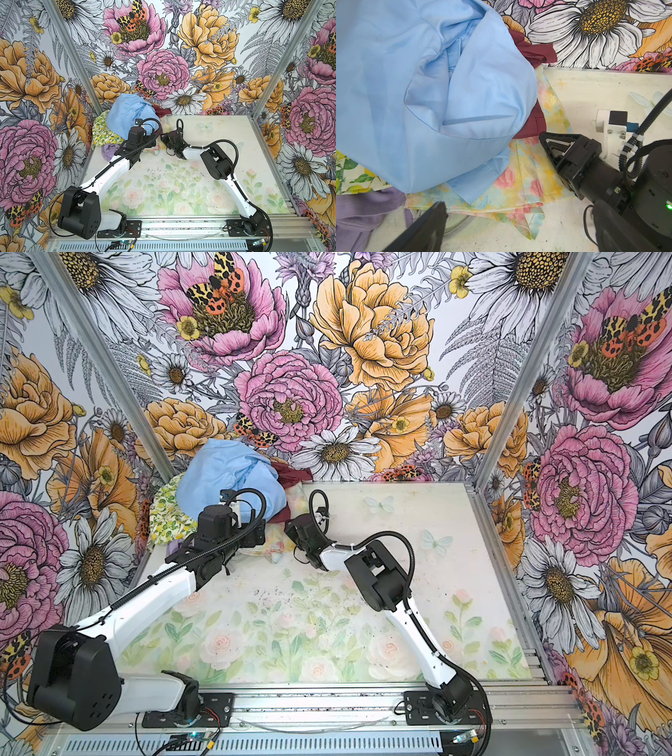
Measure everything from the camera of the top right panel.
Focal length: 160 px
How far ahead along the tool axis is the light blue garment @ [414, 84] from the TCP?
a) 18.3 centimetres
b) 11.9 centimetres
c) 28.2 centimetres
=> b)
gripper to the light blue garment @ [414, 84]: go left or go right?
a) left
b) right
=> a)
